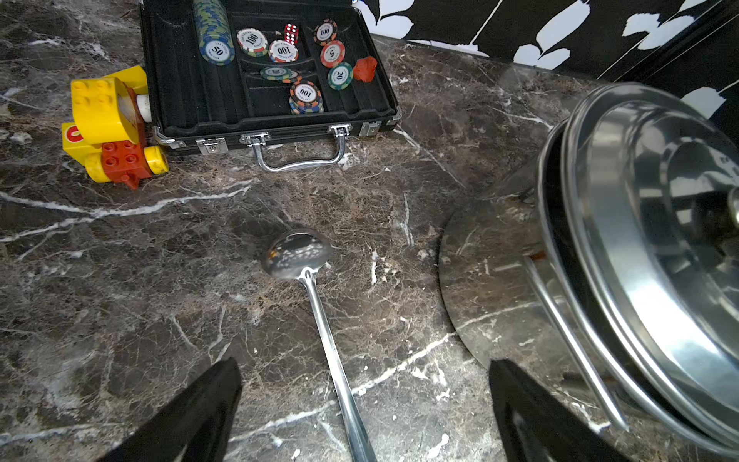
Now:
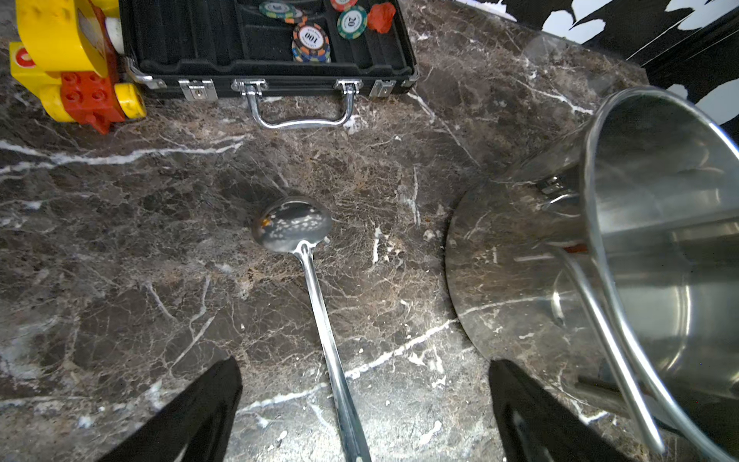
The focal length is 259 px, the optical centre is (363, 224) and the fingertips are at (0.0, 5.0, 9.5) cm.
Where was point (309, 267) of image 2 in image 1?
[313, 291]
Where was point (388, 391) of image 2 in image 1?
[394, 406]
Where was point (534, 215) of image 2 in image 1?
[520, 225]
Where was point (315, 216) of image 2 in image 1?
[316, 245]
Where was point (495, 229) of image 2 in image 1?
[485, 242]
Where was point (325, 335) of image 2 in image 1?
[330, 353]
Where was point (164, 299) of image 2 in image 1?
[185, 330]
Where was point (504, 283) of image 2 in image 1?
[498, 293]
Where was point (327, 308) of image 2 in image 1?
[331, 329]
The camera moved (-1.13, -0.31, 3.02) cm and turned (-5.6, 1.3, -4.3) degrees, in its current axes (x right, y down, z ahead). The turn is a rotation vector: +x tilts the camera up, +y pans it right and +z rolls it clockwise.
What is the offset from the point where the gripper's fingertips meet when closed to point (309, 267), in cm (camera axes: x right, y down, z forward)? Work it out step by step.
Same point in image 1: (313, 291)
Lens distortion: small
Corrected for the turn = (313, 291) rotated by (5.6, -1.3, 4.3) degrees = (304, 261)
Disparity in y = 261 − 267 = -6 px, too small to triangulate
Estimated depth ≈ 25.2 cm
Right of the camera ≈ -5.2 cm
Down from the camera ≈ 3.9 cm
From the fingertips = (right, down, depth) − fingertips = (-5.2, 3.9, 25.2) − (0.0, 5.0, 9.5) = (-5.2, -1.1, 15.7) cm
If I closed now, would that point be between the fingertips? no
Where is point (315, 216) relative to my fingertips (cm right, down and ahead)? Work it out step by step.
Same point in image 1: (316, 245)
Lens distortion: small
Corrected for the turn = (316, 245) rotated by (5.6, -1.3, 4.3) degrees = (310, 216)
Disparity in x = 310 − 315 = -5 px, too small to triangulate
Estimated depth ≈ 24.4 cm
Right of the camera = (x − centre x) × depth ÷ focal length = (315 − 363) × 24.4 ÷ 259 = -4.5 cm
Down from the camera = (y − centre y) × depth ÷ focal length = (216 − 224) × 24.4 ÷ 259 = -0.8 cm
From the fingertips = (right, down, depth) − fingertips = (-4.5, -0.8, 24.4) − (0.0, 5.0, 9.5) = (-4.5, -5.8, 14.9) cm
If I closed now, would that point be between the fingertips? no
